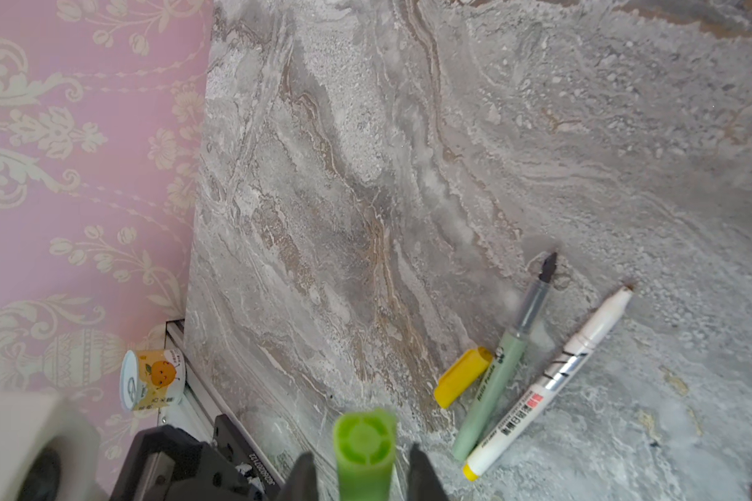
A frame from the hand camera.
> Which of the two, the lime green pen cap at <365, 431> or the yellow cap at <472, 365>, is farther from the gripper's fingertips right now?
The yellow cap
> From the camera's view, compared with the white pen at <583, 342>, is the lime green pen cap at <365, 431> right or left?
Left
> Tell me: right or left, which direction moves the gripper away from the pale green pen at <512, 344>?
Left
> Taking the white pen at <583, 342> as the reference, is the lime green pen cap at <365, 431> farther or closer from the camera's point of view?
Closer
> Taking the pale green pen at <512, 344> as the reference, is the lime green pen cap at <365, 431> farther or closer from the camera's point of view?
Closer
